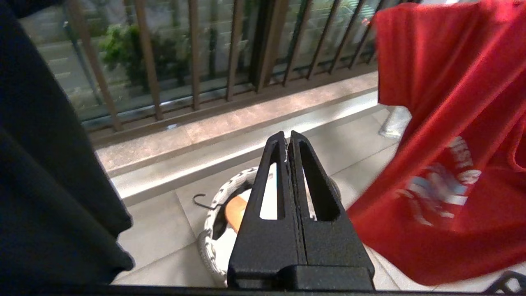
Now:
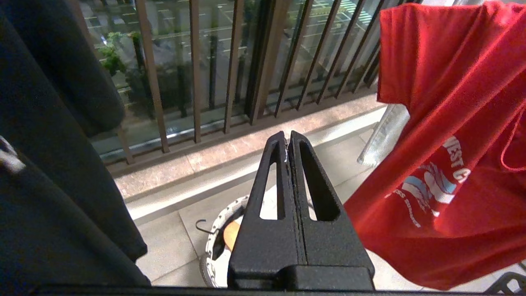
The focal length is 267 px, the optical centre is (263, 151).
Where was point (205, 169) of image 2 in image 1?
[205, 141]
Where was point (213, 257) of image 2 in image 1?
[214, 237]
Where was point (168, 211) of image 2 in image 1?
[162, 189]
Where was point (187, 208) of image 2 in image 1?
[184, 188]
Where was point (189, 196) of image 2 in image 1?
[186, 174]
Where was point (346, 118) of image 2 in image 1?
[360, 91]
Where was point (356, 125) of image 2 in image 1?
[369, 101]
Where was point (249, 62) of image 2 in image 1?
[255, 16]
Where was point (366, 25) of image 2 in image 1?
out of view
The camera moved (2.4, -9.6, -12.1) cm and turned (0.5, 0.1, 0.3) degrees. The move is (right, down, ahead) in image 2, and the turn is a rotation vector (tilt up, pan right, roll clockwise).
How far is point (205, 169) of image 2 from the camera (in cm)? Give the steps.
Match in image 1: (205, 141)
Lens distortion: small
Without the rotation = (205, 141) rotated by (-0.5, -0.1, -0.3) degrees = (204, 144)
Parallax in y = 144 - 169 = -25 px
Pixels from centre = 144 - 151 = -7 px
Depth = (focal length × move down - pixels from centre × move ahead) / parallax = (267 × (-9.6) - (-7) × (-12.1)) / (-25) = (-2563.2 - 84.7) / (-25) = -2647.9 / (-25) = 105.9 cm
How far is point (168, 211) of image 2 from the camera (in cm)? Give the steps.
Match in image 1: (162, 189)
Lens distortion: small
Without the rotation = (162, 189) rotated by (-0.5, -0.1, -0.3) degrees = (162, 192)
Parallax in y = 192 - 211 = -19 px
Pixels from centre = 192 - 151 = 41 px
Depth = (focal length × move down - pixels from centre × move ahead) / parallax = (267 × (-9.6) - 41 × (-12.1)) / (-19) = (-2563.2 - (-496.1)) / (-19) = -2067.1 / (-19) = 108.8 cm
